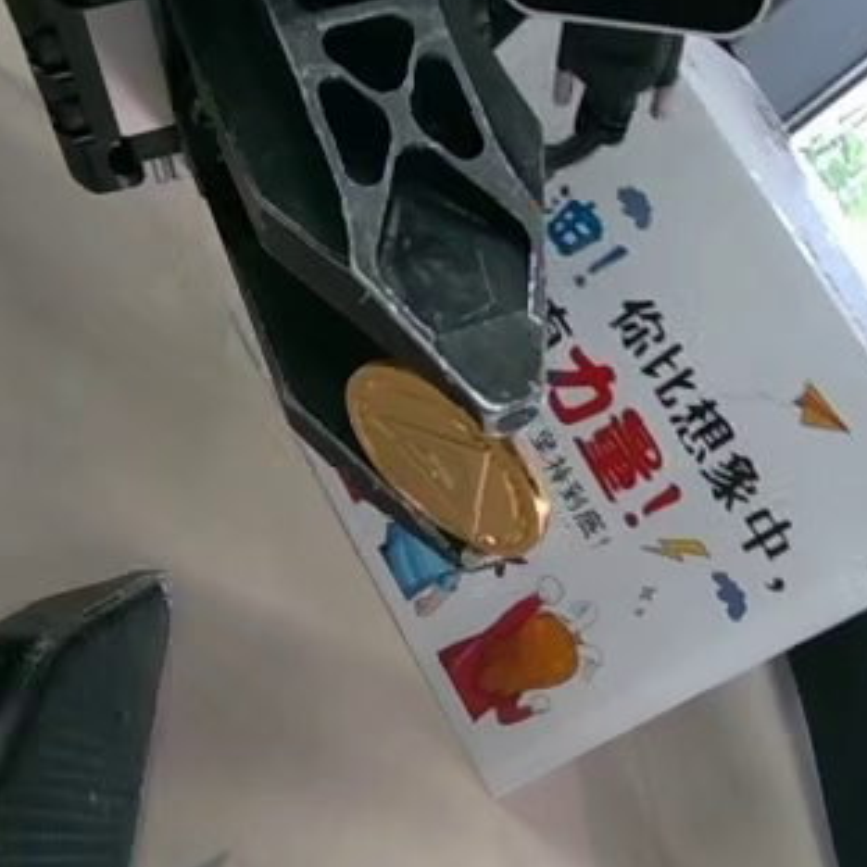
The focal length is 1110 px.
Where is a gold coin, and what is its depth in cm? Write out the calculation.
Pixel: (468, 476)
Edge pixels: (346, 392), (543, 532)
Size in pixels = sqrt((543 - 346)**2 + (532 - 392)**2) = 242 px
Real size ~ 2.3 cm
Distance = focal length * real size / size in pixels = 1110 * 2.3 / 242 = 10.5 cm
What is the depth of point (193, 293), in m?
0.319
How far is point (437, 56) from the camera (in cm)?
10.6
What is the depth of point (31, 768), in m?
0.071
